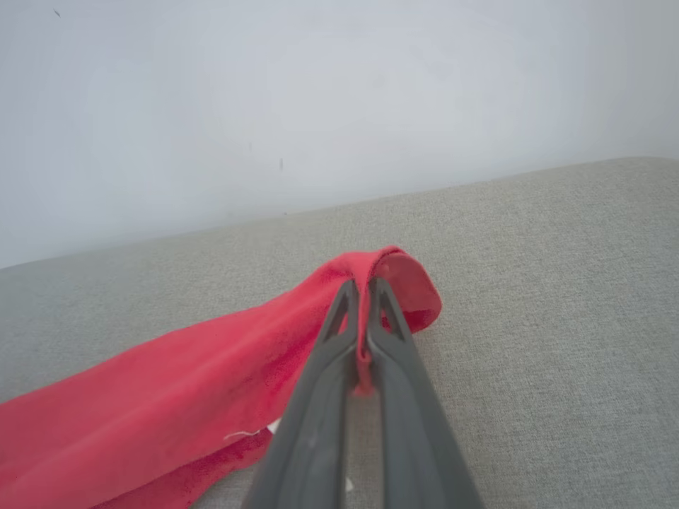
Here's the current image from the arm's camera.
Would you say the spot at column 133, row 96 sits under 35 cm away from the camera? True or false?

false

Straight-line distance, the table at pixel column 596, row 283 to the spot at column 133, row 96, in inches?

about 23.2 in

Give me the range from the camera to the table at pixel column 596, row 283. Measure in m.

about 0.231 m

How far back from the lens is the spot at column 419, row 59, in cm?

about 43.6 cm

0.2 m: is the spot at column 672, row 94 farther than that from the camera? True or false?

true

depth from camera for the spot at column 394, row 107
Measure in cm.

about 47.6 cm

